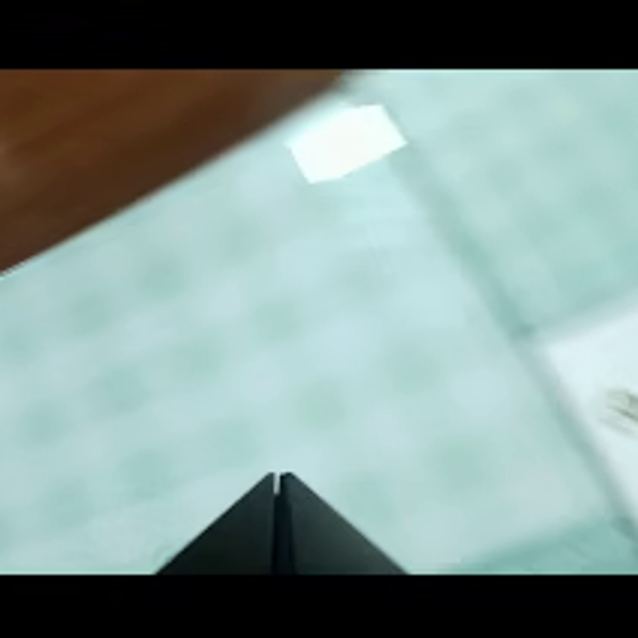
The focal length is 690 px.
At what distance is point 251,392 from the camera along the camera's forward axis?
0.578 m

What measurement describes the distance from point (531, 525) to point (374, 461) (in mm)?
121

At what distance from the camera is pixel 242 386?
1.907ft

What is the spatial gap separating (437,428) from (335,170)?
256 millimetres

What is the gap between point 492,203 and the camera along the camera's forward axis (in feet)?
1.973

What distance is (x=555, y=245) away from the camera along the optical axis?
0.578m

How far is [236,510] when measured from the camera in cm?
16.1

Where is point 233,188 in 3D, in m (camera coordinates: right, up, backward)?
(-0.081, 0.123, -0.655)

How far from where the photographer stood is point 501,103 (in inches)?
24.96

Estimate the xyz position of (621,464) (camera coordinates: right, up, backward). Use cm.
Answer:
(21.7, -10.6, -50.9)

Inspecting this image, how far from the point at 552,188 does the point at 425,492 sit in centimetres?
27.4

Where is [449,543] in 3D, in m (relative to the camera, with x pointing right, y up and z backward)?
(0.096, -0.166, -0.508)

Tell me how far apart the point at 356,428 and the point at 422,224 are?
0.187 meters

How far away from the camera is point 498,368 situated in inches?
21.62

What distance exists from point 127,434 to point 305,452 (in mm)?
159

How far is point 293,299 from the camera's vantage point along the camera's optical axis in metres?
0.602

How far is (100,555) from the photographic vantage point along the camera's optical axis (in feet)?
1.806

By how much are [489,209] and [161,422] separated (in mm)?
333
